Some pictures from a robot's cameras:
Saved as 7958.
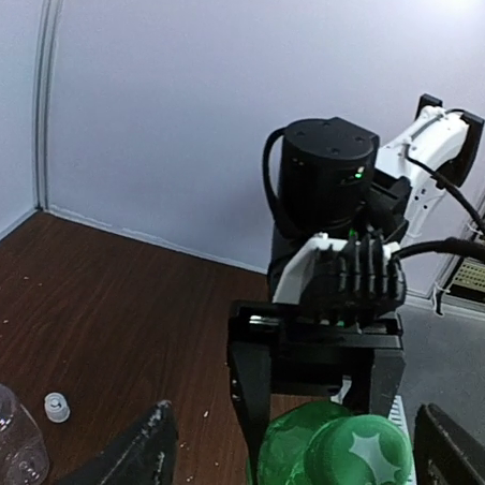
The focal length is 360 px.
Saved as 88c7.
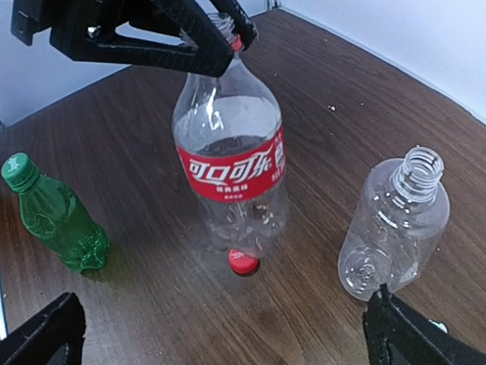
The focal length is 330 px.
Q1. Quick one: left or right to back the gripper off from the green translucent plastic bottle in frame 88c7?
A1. right

